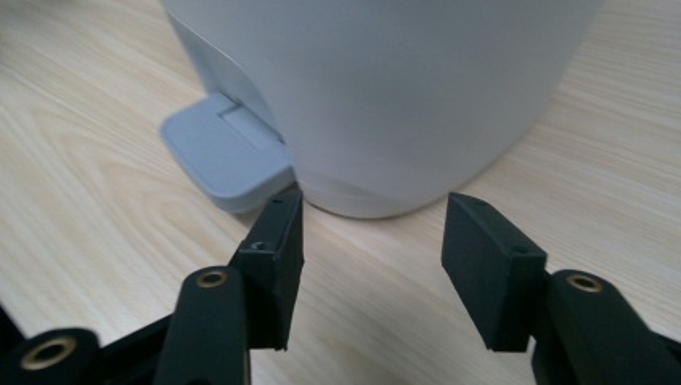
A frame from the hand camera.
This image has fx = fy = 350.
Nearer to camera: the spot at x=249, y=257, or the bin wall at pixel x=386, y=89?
spot at x=249, y=257

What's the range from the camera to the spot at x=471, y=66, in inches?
4.2

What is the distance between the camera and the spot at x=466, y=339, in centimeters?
12.5

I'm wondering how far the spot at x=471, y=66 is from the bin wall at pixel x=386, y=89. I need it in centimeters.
2.9

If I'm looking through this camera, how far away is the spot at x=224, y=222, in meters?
0.162

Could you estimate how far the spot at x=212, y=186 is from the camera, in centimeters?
13.8

